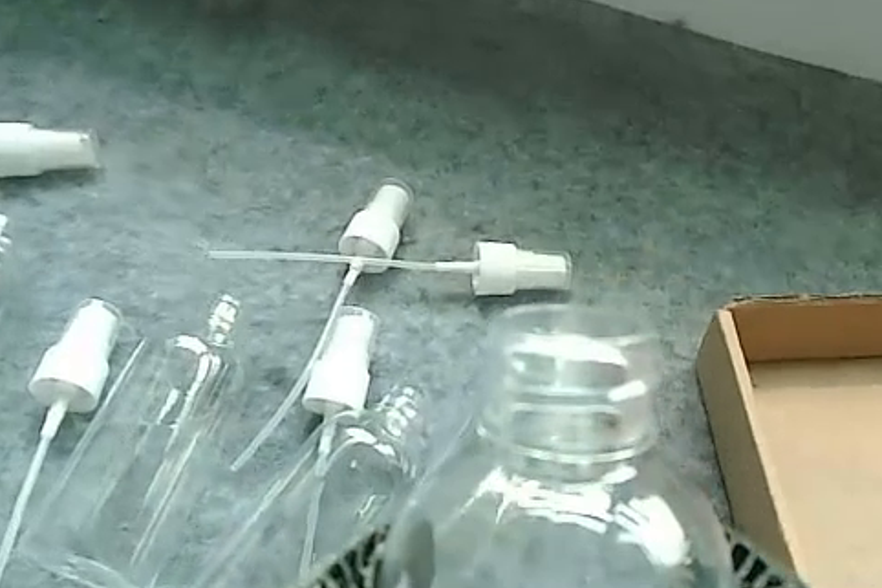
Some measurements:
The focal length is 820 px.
### What's the minimum gripper opening that fits around the bottle at <108, 532>? (in centimeters)
5.0

